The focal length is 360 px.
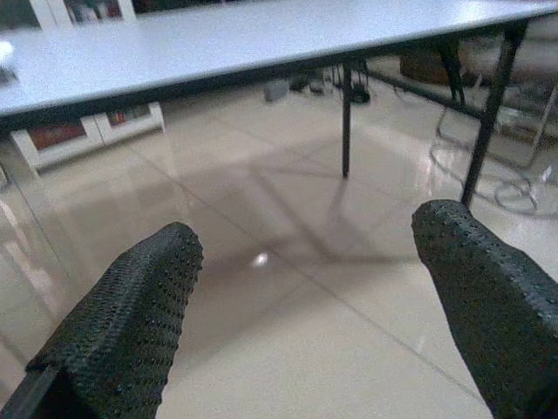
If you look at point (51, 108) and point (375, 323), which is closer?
point (51, 108)

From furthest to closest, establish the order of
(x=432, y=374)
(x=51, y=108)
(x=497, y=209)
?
(x=497, y=209) > (x=432, y=374) > (x=51, y=108)

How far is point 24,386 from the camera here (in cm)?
6.0

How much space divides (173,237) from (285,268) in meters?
0.980

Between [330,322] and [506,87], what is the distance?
700mm

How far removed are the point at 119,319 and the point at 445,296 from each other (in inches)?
2.91

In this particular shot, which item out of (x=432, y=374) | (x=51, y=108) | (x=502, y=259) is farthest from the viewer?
(x=432, y=374)

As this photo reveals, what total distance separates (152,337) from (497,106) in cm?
97.2

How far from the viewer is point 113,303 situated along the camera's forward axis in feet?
0.216

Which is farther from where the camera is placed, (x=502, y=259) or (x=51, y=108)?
(x=51, y=108)

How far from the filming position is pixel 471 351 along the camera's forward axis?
75 mm

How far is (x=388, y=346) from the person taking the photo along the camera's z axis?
33.81 inches

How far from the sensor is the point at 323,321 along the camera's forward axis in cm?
91.8

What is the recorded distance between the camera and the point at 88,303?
0.067m

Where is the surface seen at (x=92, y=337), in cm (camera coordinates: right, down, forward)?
(-3.2, 2.2, 6.1)

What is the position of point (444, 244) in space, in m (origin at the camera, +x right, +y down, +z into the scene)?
(0.041, 0.009, 0.090)

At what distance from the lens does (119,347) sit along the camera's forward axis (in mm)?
62

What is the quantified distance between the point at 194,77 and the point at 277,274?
69.8cm

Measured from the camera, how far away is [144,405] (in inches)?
2.70

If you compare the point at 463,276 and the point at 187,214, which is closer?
the point at 463,276

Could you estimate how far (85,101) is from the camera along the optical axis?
1.352 ft

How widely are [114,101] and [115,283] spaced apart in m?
0.415

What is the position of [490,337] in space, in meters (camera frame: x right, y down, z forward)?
(0.041, 0.025, 0.069)
